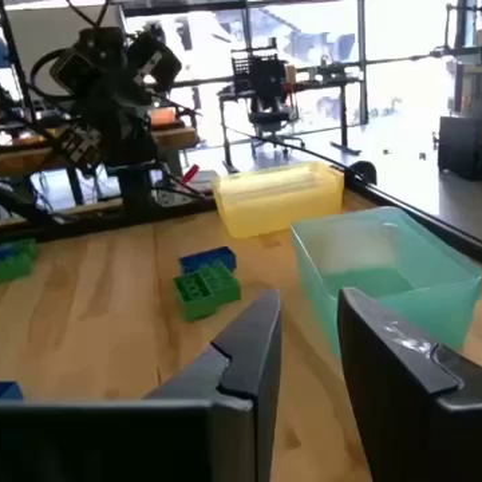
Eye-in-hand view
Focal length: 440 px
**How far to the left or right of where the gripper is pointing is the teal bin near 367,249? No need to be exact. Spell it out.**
Right by four inches

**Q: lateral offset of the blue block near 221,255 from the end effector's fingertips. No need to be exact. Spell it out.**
Left by three inches

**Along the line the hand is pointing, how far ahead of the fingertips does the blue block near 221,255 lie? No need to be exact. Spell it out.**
Fifteen inches

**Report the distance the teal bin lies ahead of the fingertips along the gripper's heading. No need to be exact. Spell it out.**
Fourteen inches

